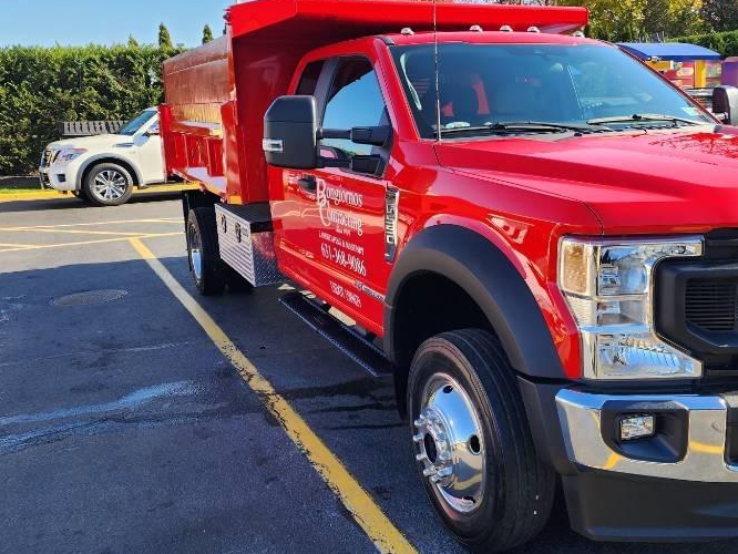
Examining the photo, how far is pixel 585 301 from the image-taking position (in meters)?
2.36

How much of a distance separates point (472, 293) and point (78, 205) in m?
15.1

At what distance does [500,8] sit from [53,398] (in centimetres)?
389

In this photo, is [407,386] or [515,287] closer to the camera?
[515,287]

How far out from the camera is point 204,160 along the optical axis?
24.0 ft

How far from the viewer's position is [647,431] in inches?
92.7

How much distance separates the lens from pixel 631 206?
2.34 m

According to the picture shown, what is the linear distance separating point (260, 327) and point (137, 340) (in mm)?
982

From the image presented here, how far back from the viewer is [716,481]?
229 centimetres

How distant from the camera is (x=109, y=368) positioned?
5874mm

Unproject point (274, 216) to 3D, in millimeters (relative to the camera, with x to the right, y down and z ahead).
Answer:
(-672, -434, 5716)

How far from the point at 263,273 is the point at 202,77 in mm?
2070

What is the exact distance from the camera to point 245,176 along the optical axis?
19.6ft

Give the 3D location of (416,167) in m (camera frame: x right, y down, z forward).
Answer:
(0.21, -0.48, 3.44)

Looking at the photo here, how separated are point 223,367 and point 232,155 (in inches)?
62.4

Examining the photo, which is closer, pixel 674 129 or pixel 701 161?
pixel 701 161

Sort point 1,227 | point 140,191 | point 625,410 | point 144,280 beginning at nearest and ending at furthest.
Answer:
point 625,410 → point 144,280 → point 1,227 → point 140,191

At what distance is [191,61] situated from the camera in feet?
24.1

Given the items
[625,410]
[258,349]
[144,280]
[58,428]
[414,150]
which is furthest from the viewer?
[144,280]

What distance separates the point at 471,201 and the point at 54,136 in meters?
19.1

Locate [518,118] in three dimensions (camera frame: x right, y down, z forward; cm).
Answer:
(71, -76, 369)

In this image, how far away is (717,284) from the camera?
228 centimetres

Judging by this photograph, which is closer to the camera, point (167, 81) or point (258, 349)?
point (258, 349)
